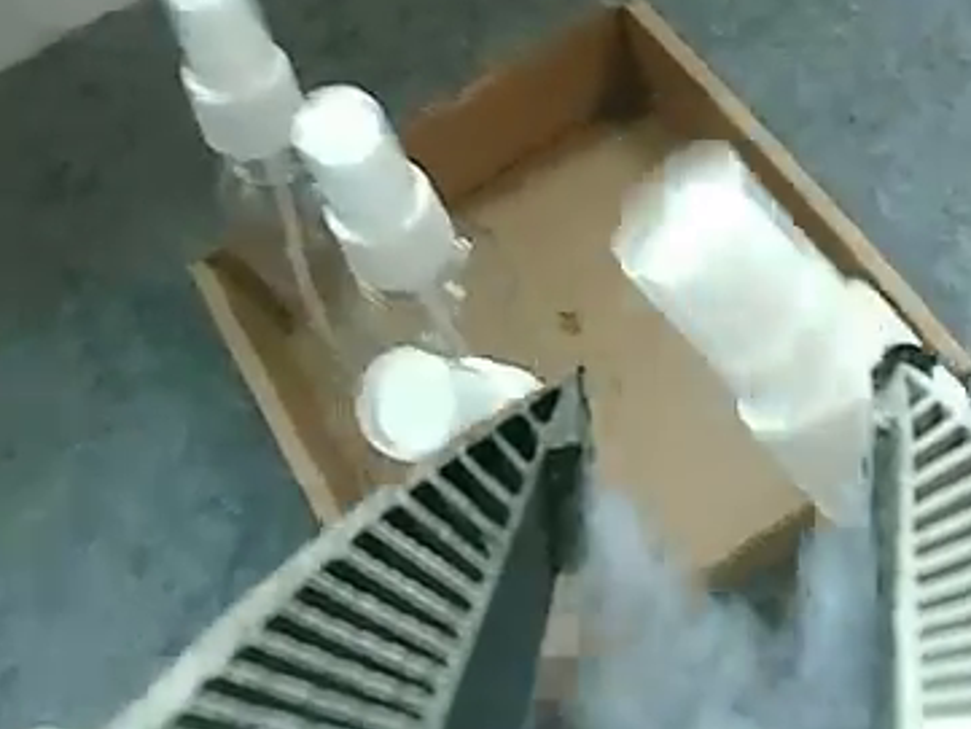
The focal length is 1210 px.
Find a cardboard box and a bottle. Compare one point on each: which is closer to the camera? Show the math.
Cardboard box: pixel (533, 157), depth ~ 38.9 cm
Bottle: pixel (792, 334), depth ~ 14.3 cm
Compare the depths: 14.3 < 38.9
Closer to the camera: bottle
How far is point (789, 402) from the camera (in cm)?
14.5
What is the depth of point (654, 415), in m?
0.340
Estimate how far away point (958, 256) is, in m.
0.353
